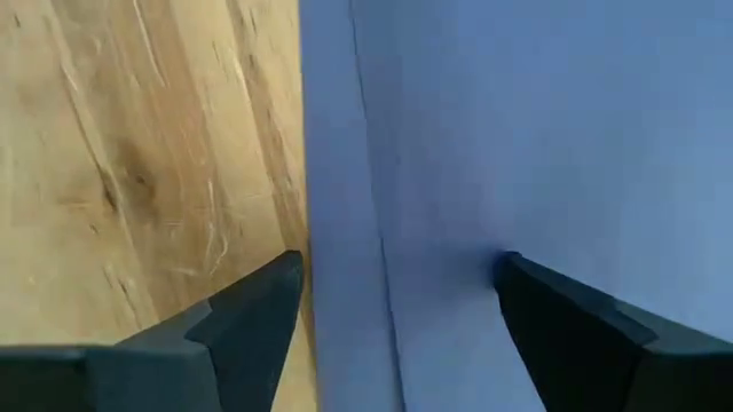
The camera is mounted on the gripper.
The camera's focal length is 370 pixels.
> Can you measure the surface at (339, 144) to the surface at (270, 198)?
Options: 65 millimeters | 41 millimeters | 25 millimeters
25 millimeters
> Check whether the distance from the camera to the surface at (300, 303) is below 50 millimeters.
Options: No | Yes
No
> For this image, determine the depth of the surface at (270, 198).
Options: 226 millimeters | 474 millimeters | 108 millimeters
108 millimeters
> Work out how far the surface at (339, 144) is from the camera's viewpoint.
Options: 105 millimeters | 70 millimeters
105 millimeters
